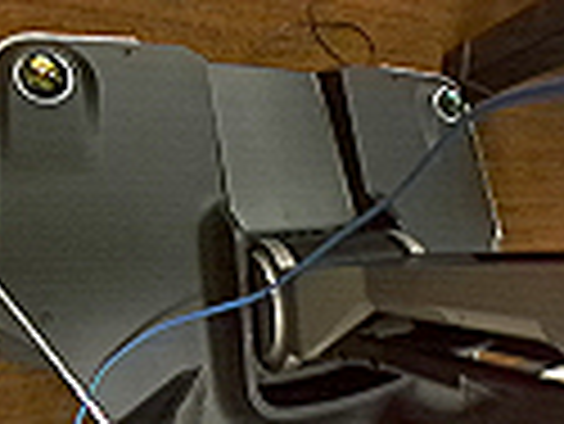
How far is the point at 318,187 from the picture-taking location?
1.775 feet

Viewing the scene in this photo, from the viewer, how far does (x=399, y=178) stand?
567 millimetres

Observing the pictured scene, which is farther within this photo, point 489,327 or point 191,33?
point 191,33

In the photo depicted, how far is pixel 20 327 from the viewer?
1.157ft

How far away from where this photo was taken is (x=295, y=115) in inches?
22.17

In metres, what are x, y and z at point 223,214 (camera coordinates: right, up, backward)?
(-0.064, -0.002, -0.440)

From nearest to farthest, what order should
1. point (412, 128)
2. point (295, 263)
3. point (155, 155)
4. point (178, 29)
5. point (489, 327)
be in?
point (489, 327) → point (295, 263) → point (155, 155) → point (412, 128) → point (178, 29)

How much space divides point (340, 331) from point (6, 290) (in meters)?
0.290

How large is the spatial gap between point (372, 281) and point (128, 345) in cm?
23.6

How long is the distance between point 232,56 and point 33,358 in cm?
57.1

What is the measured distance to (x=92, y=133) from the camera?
410 millimetres

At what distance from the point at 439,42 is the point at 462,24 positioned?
0.235 ft

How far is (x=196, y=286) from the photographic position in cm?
41.3

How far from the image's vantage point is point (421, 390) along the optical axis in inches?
19.45

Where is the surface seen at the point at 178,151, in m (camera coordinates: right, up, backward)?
(-0.113, 0.066, -0.442)

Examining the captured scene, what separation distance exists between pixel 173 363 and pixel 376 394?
221 millimetres

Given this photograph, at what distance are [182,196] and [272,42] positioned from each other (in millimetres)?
469

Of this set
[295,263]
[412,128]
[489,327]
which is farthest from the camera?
[412,128]

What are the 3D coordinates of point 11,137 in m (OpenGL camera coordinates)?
(-0.254, 0.070, -0.375)

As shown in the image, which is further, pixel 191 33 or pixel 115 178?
pixel 191 33

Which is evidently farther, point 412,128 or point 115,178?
point 412,128

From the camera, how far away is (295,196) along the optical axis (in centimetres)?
52.3

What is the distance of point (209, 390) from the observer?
391 mm
